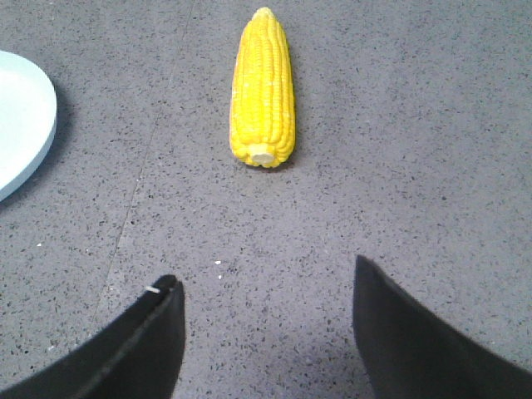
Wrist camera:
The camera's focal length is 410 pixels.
[request] Taking the cob as the fixed target, in which direction, right or left, must the plate seen at (28, 101) travel within the frame?
(A) left (B) right
[reply] B
[request] If the gripper moves 0.12 meters straight forward, do its fingertips overshoot the position level with the cob?
(A) Yes (B) No
[reply] B
